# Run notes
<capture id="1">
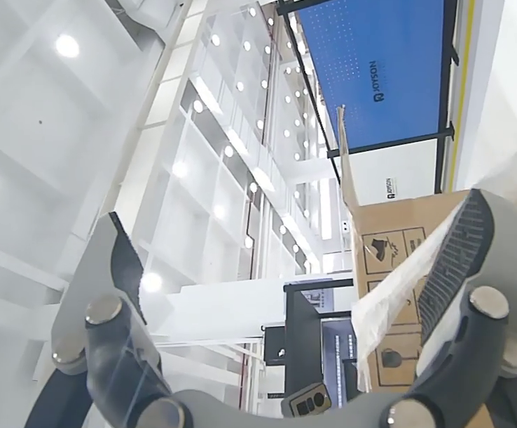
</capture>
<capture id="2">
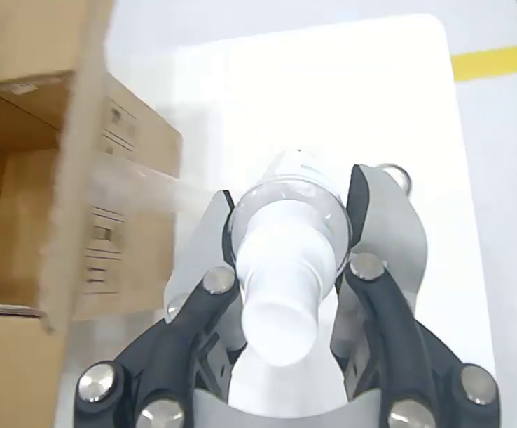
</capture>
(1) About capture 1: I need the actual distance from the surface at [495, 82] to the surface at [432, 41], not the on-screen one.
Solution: ~95 inches.
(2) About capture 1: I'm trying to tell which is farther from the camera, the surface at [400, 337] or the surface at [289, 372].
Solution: The surface at [289, 372].
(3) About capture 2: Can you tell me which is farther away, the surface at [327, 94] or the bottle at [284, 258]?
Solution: The surface at [327, 94].
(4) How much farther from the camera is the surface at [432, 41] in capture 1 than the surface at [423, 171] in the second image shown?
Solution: 70 inches.
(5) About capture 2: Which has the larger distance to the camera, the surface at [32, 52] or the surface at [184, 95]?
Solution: The surface at [184, 95].
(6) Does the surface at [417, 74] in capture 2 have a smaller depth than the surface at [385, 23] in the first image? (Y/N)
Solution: Y.
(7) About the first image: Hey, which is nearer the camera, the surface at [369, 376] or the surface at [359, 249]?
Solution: The surface at [369, 376].
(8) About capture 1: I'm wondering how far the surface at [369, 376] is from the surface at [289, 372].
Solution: ~30 inches.
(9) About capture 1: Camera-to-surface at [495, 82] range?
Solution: ~12 inches.
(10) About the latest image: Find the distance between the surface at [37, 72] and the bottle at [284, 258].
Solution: ~15 inches.
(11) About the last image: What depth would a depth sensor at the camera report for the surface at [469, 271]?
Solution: ~14 inches.
